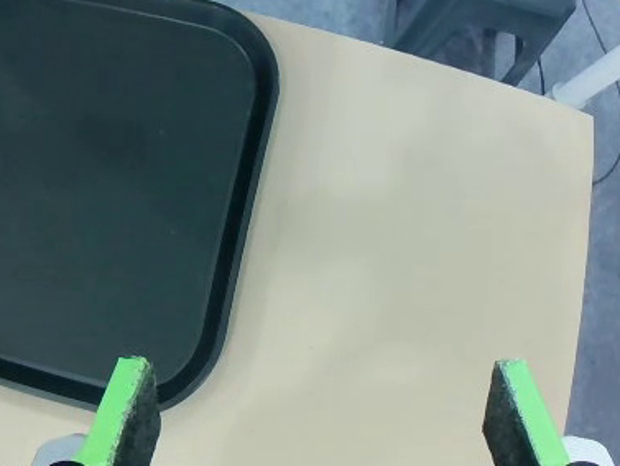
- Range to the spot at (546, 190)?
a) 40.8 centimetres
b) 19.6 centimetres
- a)
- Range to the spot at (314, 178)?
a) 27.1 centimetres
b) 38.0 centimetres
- b)
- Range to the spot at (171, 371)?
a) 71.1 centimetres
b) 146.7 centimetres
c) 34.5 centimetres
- c)
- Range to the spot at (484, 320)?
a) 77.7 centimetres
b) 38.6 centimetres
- b)
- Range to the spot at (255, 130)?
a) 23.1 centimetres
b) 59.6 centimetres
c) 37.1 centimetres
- c)
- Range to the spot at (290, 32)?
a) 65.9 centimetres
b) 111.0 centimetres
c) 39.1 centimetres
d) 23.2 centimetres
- c)
